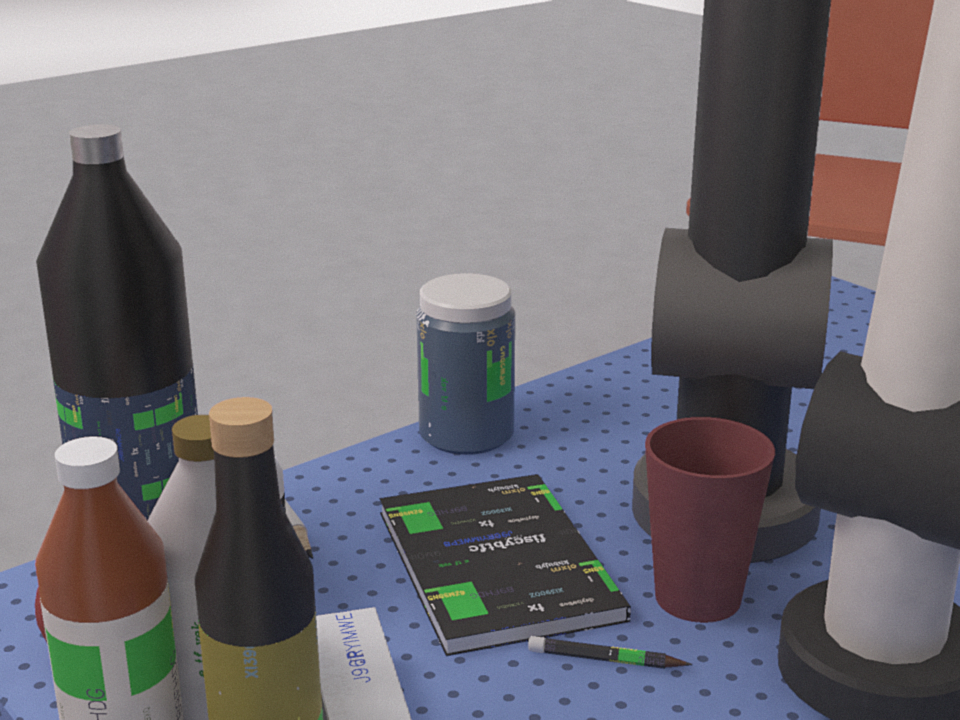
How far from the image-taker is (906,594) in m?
0.782

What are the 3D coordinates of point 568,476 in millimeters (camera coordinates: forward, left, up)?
(1075, -69, -91)

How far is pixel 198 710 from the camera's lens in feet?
2.548

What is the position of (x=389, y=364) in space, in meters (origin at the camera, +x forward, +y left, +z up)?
(2.916, 0.191, -0.009)

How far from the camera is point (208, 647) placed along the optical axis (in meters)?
0.698

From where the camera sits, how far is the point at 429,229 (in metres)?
3.700

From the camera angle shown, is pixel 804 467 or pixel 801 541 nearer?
pixel 804 467

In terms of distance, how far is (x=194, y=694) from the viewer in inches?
30.42

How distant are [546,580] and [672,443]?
0.124 m

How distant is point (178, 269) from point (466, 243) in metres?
2.761

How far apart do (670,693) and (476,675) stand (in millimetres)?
118

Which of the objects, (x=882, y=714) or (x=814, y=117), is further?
(x=814, y=117)

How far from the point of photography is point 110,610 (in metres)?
0.696

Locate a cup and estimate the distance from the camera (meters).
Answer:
(704, 512), 0.854 meters

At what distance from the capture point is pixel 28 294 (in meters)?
3.281

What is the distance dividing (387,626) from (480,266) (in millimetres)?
2583

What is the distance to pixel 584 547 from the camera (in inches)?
37.68

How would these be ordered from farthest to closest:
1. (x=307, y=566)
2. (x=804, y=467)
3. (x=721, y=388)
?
(x=721, y=388) > (x=804, y=467) > (x=307, y=566)
